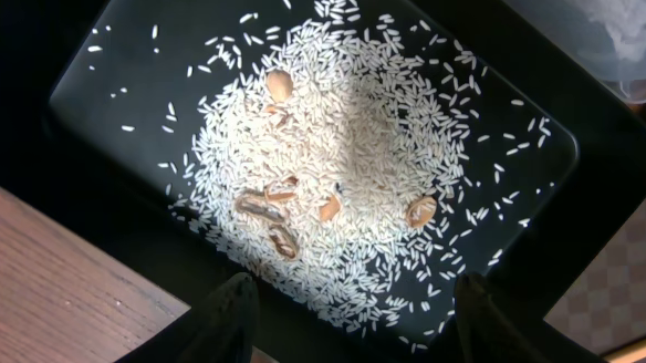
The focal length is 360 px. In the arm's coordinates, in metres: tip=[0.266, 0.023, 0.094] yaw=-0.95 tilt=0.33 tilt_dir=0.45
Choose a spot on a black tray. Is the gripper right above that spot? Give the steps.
Black tray: at (49, 170)
Where the gripper would land: (341, 204)
Gap right in the picture ≈ -0.141 m
Gap up in the picture ≈ 0.019 m
Picture right, in the arm's axes = (cos(yaw), sin(yaw)) = (cos(-0.95), sin(-0.95)) = (0.582, -0.813)
Picture up, in the arm's axes = (-sin(yaw), cos(yaw)) = (0.813, 0.582)
Move = gap right × picture right + gap up × picture up = -0.141 × (0.582, -0.813) + 0.019 × (0.813, 0.582) = (-0.067, 0.126) m
Target = tip + move = (0.266, 0.023) + (-0.067, 0.126) = (0.199, 0.149) m
Distance to move = √((-0.067)² + 0.126²) = 0.143 m
Lined up (within 0.02 m)? 0.143 ≥ 0.02, so no
